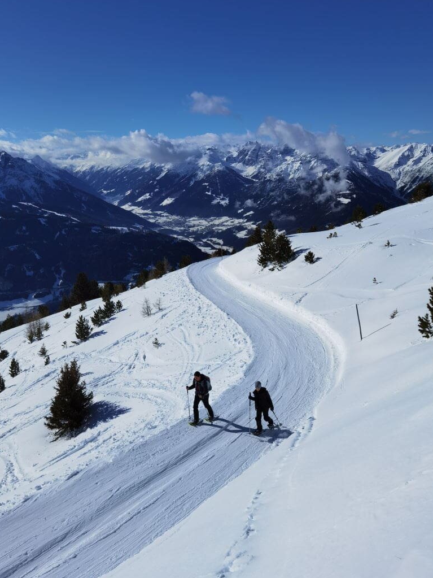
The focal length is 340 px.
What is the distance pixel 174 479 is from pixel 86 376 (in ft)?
37.9

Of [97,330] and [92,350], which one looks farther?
[97,330]

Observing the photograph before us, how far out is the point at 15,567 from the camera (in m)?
6.39

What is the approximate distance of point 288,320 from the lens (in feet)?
66.9

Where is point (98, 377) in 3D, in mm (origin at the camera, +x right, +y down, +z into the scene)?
(-6036, 4509, 17458)

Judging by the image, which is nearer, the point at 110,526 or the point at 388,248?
the point at 110,526

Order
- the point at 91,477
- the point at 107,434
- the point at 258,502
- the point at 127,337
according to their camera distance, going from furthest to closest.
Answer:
the point at 127,337
the point at 107,434
the point at 91,477
the point at 258,502

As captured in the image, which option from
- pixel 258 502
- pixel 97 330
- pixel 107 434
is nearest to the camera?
pixel 258 502

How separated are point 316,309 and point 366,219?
28.8m

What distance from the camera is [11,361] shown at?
27662mm

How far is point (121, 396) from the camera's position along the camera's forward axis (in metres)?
14.3

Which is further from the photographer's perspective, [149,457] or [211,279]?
[211,279]

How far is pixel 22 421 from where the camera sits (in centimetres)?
1482

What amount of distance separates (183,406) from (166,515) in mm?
4948

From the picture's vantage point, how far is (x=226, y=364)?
607 inches

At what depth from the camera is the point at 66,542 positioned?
6791mm

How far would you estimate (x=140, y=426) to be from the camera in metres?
10.8

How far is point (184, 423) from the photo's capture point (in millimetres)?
10741

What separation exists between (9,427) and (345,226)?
40.5 meters

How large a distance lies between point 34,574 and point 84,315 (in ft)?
106

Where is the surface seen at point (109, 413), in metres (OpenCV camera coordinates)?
(-4.00, 4.66, 12.76)

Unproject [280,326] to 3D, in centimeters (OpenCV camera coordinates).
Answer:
(365, 214, 1954)

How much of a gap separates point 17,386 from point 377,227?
33.4 m
